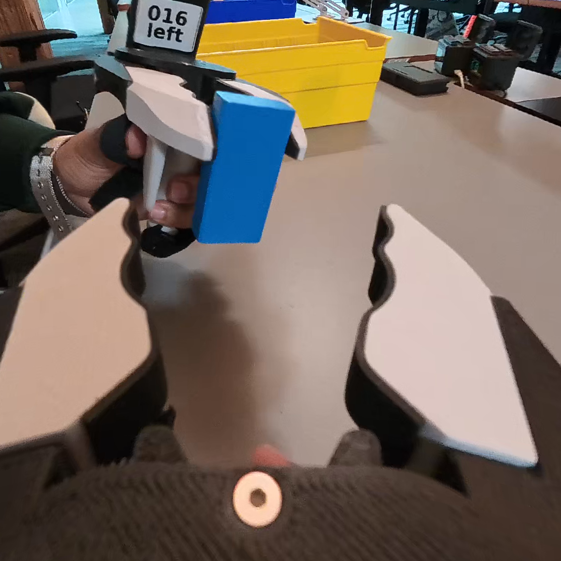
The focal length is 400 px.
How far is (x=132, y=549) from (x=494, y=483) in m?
0.049

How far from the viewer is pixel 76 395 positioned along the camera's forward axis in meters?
0.068

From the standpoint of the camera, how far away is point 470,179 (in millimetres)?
391

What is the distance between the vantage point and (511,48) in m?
0.609

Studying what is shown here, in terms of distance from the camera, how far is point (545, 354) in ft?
0.267

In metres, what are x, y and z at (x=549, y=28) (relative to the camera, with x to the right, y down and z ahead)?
(1.229, -1.166, 1.742)

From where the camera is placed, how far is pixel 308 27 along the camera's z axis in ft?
1.896

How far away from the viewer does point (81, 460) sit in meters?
0.066

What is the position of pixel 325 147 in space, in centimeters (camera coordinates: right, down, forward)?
(5.1, -15.8, 44.6)

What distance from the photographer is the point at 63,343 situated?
2.99 inches

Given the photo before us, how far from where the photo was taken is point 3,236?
4.675ft

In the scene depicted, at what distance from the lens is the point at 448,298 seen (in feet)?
0.302

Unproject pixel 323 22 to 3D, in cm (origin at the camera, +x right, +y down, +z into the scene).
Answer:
(6.7, -40.2, 56.7)
